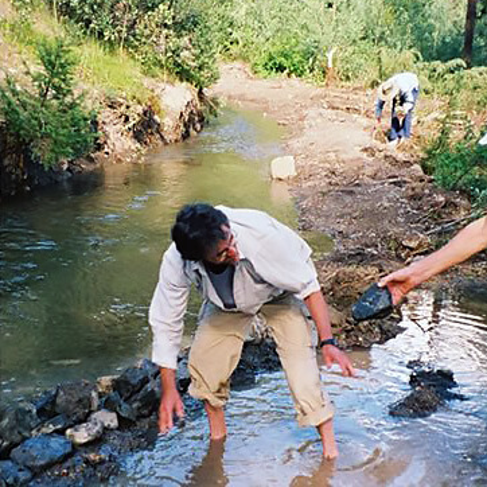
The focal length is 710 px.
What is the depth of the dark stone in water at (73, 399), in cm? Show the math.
Endpoints: (54, 401), (98, 401)
Real size ≈ 27.2 cm
Apparent size = 98 - 54 = 44 px
Depth = focal length × real size / apparent size = 710 × 27.2 / 44 = 438.9 cm
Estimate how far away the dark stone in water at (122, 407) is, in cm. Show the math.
Endpoints: (105, 396), (136, 419)
Real size ≈ 24.1 cm
Apparent size = √((136 - 105)² + (419 - 396)²) = 39 px
Depth = focal length × real size / apparent size = 710 × 24.1 / 39 = 438.7 cm
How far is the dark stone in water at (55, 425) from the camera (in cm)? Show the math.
Endpoints: (39, 433), (70, 417)
Real size ≈ 20.4 cm
Apparent size = √((70 - 39)² + (433 - 417)²) = 35 px
Depth = focal length × real size / apparent size = 710 × 20.4 / 35 = 413.8 cm
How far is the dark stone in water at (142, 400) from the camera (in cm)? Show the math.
Endpoints: (131, 406), (159, 384)
Real size ≈ 23.6 cm
Apparent size = √((159 - 131)² + (406 - 384)²) = 36 px
Depth = focal length × real size / apparent size = 710 × 23.6 / 36 = 465.4 cm
